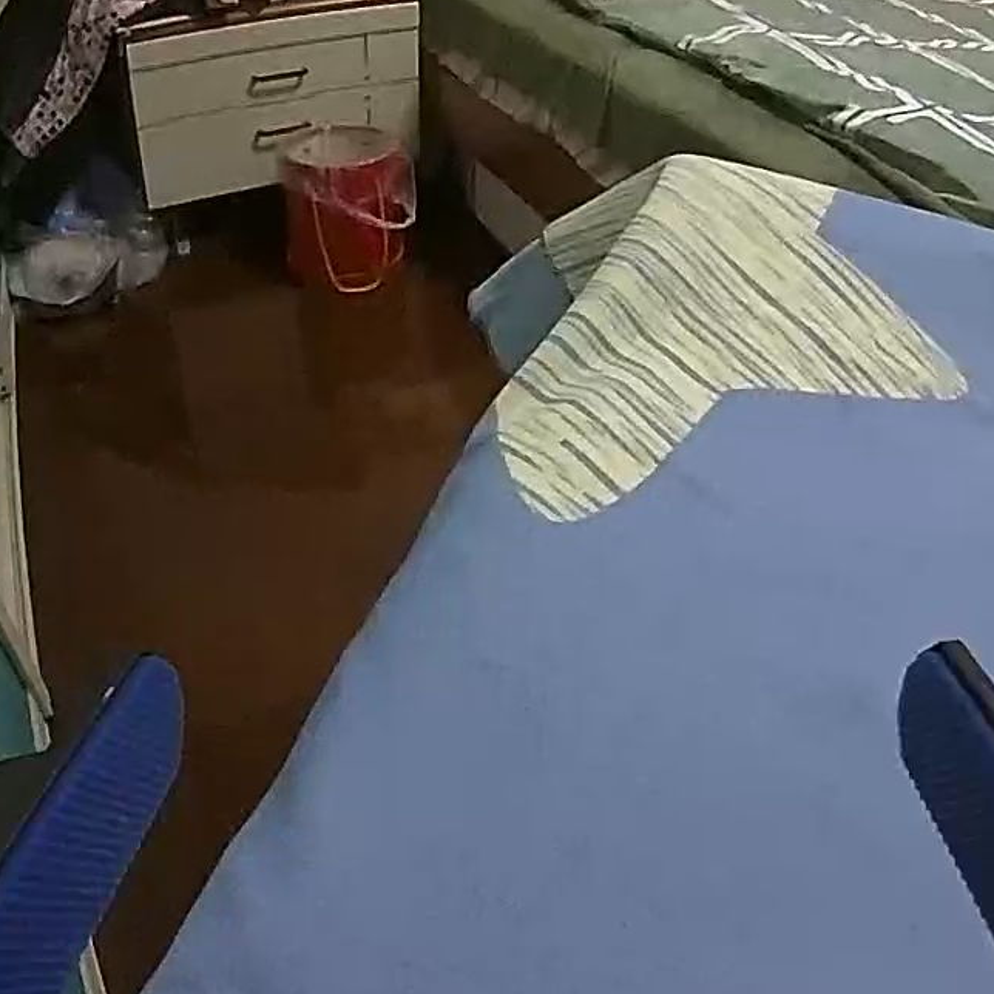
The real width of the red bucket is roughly 0.24 metres.
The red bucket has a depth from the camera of 1.68 metres.
